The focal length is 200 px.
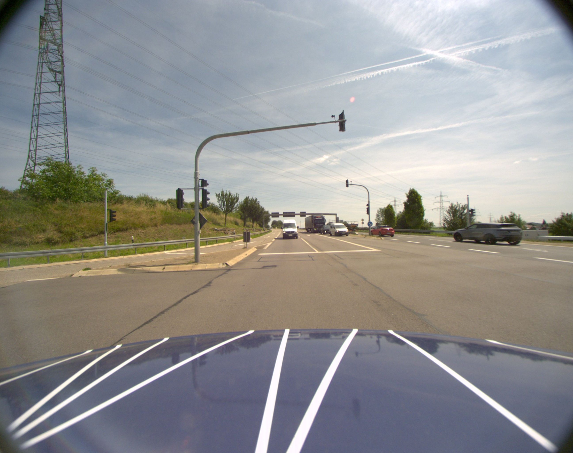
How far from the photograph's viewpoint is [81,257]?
507 inches

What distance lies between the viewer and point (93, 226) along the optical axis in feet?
55.6

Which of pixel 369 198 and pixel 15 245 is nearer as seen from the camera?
pixel 15 245

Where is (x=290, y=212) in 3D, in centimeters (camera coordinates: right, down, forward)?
(117, -664, 7982)

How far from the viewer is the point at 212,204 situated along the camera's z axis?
126 feet

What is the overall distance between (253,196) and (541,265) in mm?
40672

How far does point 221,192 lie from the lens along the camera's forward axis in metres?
30.6

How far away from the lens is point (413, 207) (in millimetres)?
40712

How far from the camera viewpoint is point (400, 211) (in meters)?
78.8

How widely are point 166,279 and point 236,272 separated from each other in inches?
93.2

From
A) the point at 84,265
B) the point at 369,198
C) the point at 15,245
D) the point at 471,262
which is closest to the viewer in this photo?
the point at 471,262

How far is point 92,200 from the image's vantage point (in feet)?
66.7

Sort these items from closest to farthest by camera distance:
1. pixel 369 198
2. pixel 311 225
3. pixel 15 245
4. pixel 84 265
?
pixel 84 265 → pixel 15 245 → pixel 369 198 → pixel 311 225

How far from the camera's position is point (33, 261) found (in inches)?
489

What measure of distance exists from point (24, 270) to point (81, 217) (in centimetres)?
853

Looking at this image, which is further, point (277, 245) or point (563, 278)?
point (277, 245)

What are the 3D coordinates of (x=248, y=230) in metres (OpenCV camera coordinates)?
(-8.15, 0.32, 41.95)

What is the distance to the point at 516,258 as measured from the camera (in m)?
9.03

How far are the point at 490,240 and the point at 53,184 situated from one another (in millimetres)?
39066

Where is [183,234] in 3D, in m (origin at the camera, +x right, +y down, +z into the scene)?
(-11.34, 0.60, 21.85)

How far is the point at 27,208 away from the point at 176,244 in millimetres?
12023

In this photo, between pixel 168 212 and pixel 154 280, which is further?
pixel 168 212

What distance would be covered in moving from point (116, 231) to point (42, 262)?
200 inches
